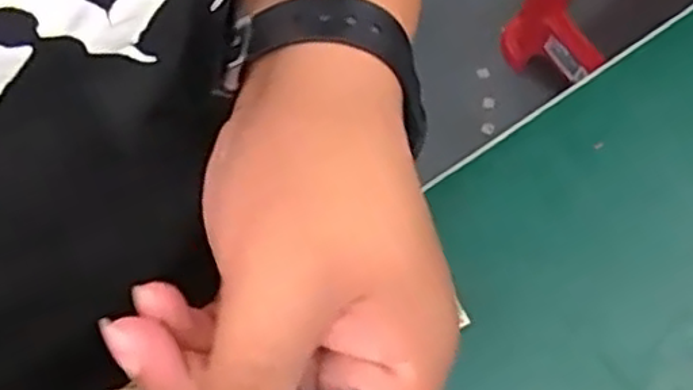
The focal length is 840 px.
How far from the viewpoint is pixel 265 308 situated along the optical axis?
211mm

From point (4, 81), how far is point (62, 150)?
0.112ft

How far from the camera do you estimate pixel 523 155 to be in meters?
0.351

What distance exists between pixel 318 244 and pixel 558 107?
182 mm

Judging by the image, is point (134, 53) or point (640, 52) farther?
point (640, 52)

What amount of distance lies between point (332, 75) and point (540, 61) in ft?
3.136

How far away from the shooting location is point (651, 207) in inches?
13.32

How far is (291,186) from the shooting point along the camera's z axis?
8.67 inches

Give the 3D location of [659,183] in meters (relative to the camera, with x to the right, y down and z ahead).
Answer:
(0.126, -0.005, 0.342)

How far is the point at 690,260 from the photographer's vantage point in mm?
328

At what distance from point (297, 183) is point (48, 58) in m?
0.088

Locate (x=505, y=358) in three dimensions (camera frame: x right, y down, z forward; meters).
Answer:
(0.058, 0.059, 0.313)

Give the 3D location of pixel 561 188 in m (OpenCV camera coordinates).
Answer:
(0.087, -0.003, 0.344)

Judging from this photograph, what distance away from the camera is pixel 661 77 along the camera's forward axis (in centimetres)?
36.4

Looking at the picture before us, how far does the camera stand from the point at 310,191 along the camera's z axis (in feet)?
0.717

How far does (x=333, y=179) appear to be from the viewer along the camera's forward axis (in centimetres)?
22.2

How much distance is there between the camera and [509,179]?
1.137 feet

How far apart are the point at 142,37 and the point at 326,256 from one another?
99 millimetres

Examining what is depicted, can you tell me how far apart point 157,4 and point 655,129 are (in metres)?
0.215
